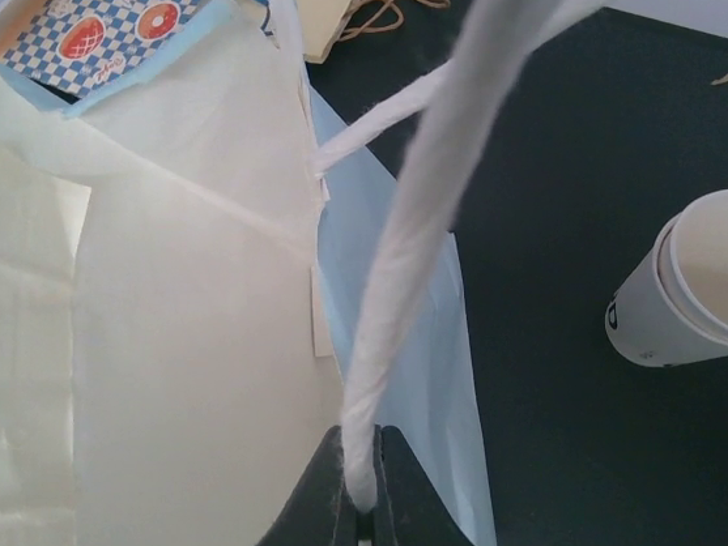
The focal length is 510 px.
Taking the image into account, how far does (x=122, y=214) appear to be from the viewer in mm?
252

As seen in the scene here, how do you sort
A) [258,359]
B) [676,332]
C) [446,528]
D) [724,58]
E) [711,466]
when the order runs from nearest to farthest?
1. [446,528]
2. [258,359]
3. [676,332]
4. [711,466]
5. [724,58]

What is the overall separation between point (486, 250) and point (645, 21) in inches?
11.68

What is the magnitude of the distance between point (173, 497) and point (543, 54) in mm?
479

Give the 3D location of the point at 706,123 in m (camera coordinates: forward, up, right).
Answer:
(0.451, 0.131, 0.299)

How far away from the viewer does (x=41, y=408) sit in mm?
237

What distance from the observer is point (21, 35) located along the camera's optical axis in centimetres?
51.4

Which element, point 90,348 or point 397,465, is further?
point 90,348

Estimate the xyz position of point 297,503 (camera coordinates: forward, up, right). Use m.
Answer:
(0.066, -0.030, -0.009)

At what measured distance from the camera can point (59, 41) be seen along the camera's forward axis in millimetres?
504

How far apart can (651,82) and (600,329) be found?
24.6 centimetres

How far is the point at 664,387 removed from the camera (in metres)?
0.368

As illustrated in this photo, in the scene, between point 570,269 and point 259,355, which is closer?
point 259,355

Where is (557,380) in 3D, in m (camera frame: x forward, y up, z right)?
(0.374, -0.078, 0.140)

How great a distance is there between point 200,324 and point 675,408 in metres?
0.327

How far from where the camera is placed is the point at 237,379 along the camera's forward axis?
246 millimetres

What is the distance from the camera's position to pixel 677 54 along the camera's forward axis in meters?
0.480

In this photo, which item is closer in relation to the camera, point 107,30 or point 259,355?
point 259,355

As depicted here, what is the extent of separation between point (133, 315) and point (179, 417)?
57 millimetres

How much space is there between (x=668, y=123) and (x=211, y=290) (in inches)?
16.54

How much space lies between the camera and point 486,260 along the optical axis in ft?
1.352

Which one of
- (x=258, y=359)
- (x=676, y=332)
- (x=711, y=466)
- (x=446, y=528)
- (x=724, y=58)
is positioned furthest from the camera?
(x=724, y=58)

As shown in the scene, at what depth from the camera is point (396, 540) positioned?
0.193ft
